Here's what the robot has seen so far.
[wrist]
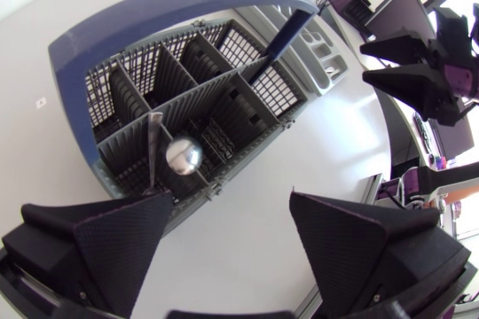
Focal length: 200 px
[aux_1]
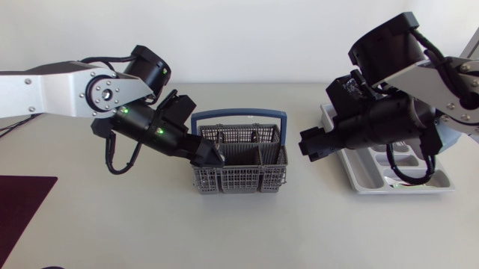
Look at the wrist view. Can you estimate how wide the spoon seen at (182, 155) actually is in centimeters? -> 2.9
